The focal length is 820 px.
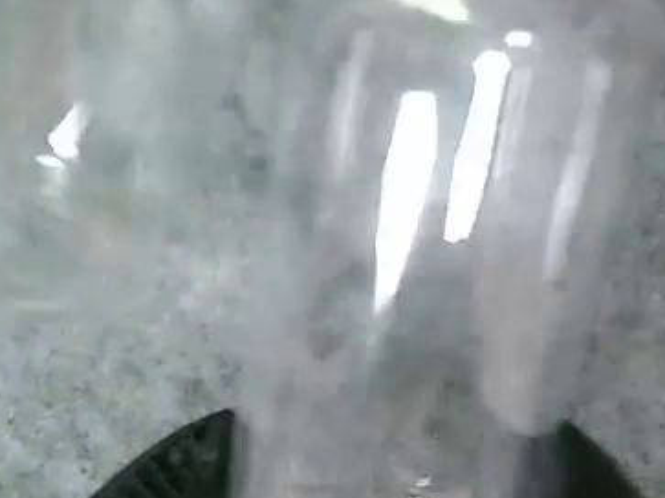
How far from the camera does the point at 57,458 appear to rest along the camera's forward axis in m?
0.138

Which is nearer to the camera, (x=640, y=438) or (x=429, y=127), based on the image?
(x=429, y=127)

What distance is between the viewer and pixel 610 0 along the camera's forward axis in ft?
0.376

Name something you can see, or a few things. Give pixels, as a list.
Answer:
- clear plastic bottle (429, 233)

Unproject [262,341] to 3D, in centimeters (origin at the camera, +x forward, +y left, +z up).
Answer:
(12.6, 1.1, -1.4)

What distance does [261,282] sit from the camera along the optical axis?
0.125m

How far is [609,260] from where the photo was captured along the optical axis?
12.4cm

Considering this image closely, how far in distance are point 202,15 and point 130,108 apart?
0.055 feet

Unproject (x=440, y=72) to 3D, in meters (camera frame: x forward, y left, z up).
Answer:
(0.111, -0.014, 0.023)

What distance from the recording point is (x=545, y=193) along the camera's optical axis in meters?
0.118

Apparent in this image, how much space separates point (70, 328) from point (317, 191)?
0.047 m

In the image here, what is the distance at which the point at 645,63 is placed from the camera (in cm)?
11.8

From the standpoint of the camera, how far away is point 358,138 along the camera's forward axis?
0.113 m

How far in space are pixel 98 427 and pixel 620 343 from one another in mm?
86

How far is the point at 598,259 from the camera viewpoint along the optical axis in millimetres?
124
